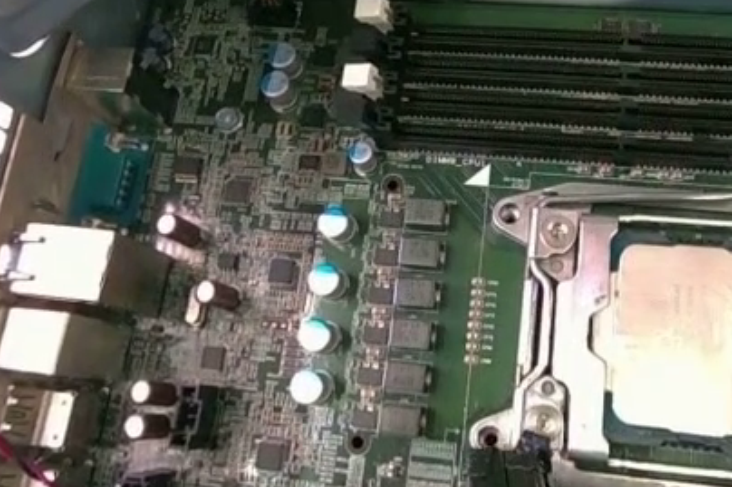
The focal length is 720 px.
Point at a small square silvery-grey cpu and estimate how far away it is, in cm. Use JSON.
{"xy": [693, 339], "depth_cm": 16.9}
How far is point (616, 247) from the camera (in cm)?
18.0
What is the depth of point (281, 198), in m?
0.198
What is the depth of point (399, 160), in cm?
19.8
